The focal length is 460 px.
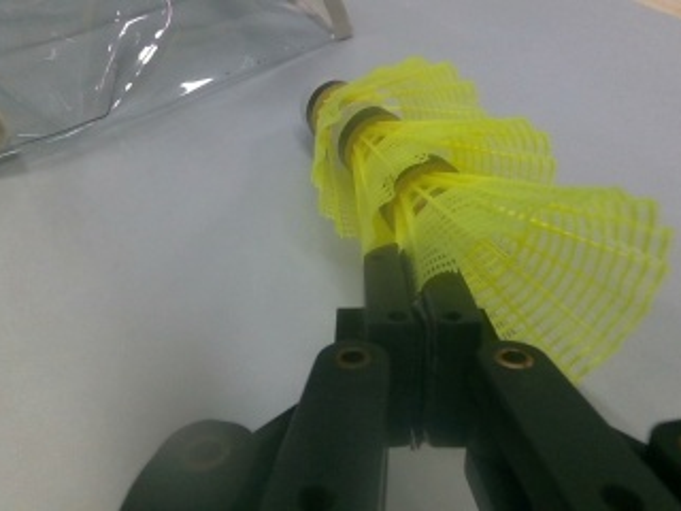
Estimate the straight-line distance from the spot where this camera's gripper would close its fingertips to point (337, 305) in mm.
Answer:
48

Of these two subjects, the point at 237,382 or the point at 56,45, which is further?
the point at 56,45

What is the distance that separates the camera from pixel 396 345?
3.11 inches

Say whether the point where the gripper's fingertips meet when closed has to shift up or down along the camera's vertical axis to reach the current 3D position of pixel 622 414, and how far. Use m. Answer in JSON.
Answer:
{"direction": "down", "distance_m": 0.036}

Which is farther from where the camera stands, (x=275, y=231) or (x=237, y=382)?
(x=275, y=231)

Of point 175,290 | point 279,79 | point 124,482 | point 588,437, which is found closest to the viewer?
point 588,437

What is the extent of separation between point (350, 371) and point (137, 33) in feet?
0.960

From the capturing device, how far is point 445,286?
0.089 meters

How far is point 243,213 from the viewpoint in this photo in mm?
186

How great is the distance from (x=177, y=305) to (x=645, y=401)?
0.150 meters

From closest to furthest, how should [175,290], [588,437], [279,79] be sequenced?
1. [588,437]
2. [175,290]
3. [279,79]

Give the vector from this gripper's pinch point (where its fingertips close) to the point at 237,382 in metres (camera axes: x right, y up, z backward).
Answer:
(-0.046, -0.031, -0.032)

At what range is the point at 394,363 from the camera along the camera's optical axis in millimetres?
79

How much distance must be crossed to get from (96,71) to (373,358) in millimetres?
265

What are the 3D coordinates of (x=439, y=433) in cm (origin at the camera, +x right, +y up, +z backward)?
(1.7, -3.1, -7.9)

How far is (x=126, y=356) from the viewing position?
0.503ft

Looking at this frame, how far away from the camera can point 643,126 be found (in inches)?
7.69

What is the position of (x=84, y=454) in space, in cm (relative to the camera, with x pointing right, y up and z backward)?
(-7.4, -5.7, -13.6)

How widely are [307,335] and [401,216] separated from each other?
0.194ft

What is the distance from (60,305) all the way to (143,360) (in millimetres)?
43

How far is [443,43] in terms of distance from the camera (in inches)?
9.81

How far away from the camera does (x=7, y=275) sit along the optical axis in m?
0.180

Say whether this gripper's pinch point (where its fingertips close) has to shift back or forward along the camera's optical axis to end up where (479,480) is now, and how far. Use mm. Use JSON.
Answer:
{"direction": "back", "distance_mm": 43}

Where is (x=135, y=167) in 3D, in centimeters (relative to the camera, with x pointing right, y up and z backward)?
(-9.2, 4.0, -21.1)

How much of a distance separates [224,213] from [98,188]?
0.202ft

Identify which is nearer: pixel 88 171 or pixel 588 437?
pixel 588 437

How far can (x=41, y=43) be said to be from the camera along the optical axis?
28.8cm
